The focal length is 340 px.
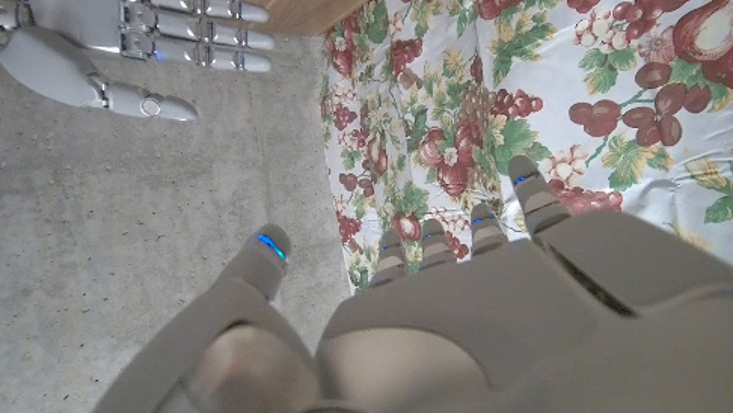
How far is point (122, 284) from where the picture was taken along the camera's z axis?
2.222ft

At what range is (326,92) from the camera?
0.827 meters

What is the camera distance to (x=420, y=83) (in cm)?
61.5

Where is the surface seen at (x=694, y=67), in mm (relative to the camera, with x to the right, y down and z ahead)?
(337, -132, 326)

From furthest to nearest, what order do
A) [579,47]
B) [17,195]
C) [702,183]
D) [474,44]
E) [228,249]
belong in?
[228,249], [17,195], [474,44], [579,47], [702,183]

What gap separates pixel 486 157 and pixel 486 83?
105mm

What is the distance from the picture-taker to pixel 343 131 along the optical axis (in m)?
0.804

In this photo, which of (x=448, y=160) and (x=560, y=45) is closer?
(x=560, y=45)

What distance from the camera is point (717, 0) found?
30.5 centimetres

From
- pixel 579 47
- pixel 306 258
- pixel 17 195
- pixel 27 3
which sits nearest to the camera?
pixel 27 3

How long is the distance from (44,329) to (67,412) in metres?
0.146

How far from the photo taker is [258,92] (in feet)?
2.587

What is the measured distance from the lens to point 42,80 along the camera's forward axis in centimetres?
27.0

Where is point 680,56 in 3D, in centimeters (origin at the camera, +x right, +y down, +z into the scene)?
(33.0, -14.5, 33.3)

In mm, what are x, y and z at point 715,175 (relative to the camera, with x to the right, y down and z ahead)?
(356, -29, 325)

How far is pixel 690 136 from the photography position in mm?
339

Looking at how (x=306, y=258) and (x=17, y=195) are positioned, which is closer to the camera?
(x=17, y=195)

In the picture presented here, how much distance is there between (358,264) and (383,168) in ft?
0.913

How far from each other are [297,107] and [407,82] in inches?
12.62

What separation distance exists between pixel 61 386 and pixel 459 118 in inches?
32.84

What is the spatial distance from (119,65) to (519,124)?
2.396 ft

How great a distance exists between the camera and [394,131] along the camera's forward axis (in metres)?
0.688

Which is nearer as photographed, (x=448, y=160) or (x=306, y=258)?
(x=448, y=160)
